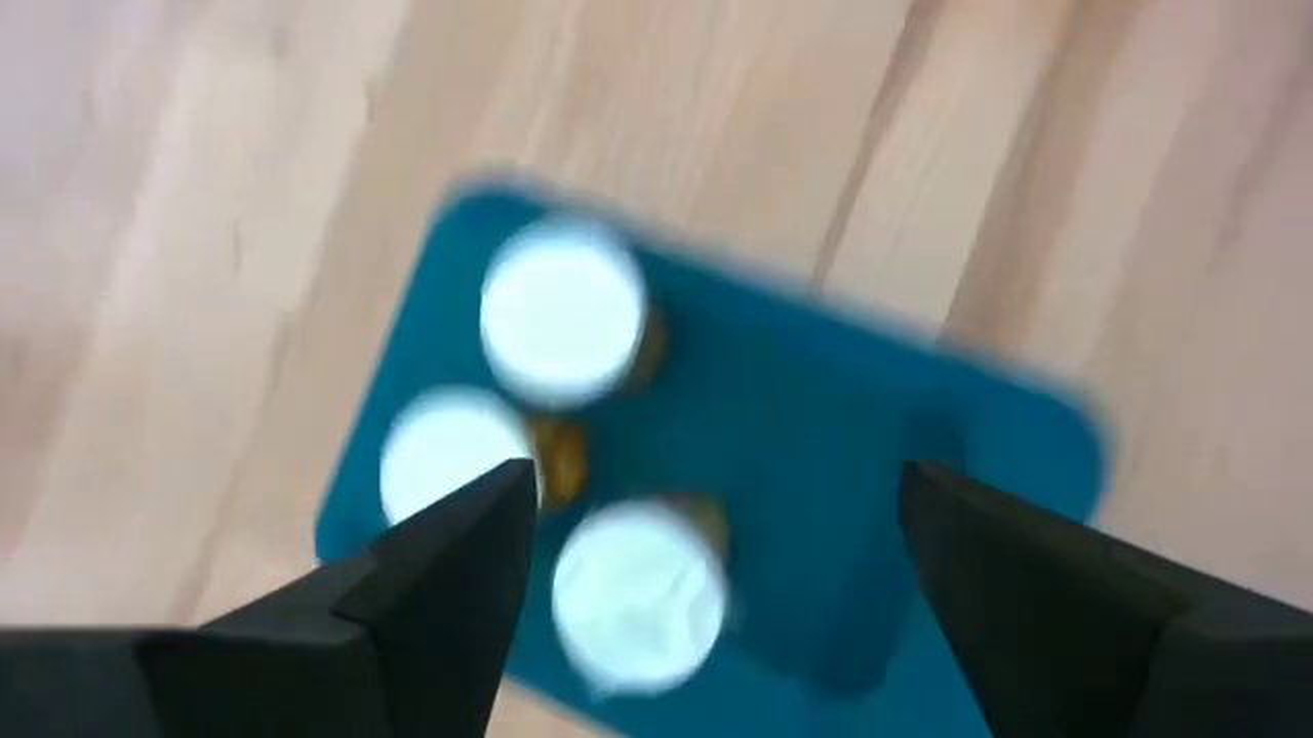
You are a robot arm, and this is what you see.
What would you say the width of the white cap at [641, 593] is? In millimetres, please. I'd say 44 mm.
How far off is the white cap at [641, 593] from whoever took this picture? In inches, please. 6.5 in.
